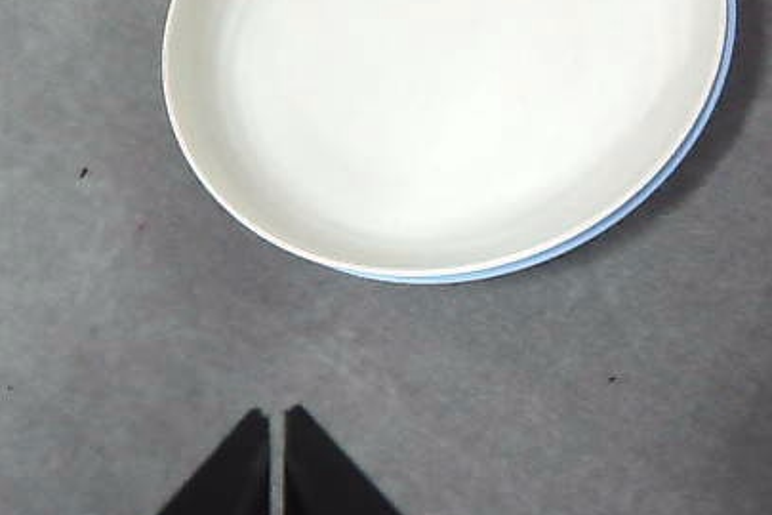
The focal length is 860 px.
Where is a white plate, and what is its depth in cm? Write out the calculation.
Location: (450, 27)
Edges: (164, 39), (731, 39)
Size in pixels = 731 − 164 = 567 px
Actual size ≈ 20.9 cm
Distance from the camera = focal length × actual size ÷ size in pixels = 860 × 20.9 ÷ 567 = 31.7 cm
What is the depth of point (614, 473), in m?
0.275
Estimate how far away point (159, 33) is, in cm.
40.0
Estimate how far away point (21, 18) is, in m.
0.430
